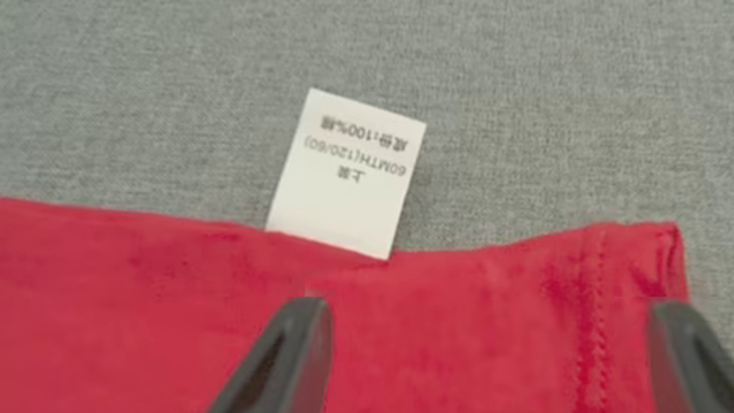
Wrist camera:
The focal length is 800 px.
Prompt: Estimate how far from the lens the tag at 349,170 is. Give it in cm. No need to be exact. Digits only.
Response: 17

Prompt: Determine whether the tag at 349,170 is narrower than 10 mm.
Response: No.

